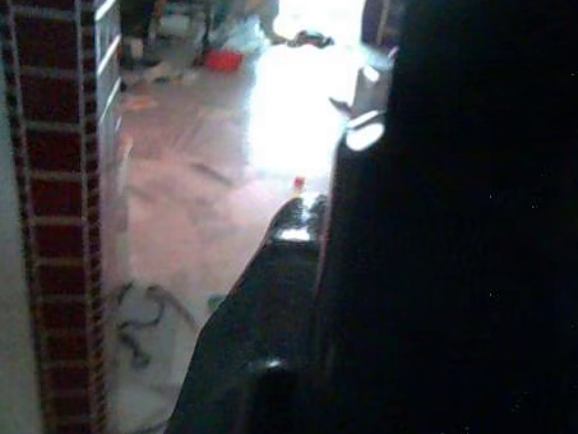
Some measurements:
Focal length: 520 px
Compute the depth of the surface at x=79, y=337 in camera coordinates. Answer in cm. about 63.1 centimeters
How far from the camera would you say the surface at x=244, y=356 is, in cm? about 6.3 centimeters
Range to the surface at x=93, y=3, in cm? about 42.1 centimeters
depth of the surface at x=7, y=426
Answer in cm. about 73.1 centimeters
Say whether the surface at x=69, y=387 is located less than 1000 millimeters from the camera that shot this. yes
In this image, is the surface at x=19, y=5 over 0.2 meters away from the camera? yes
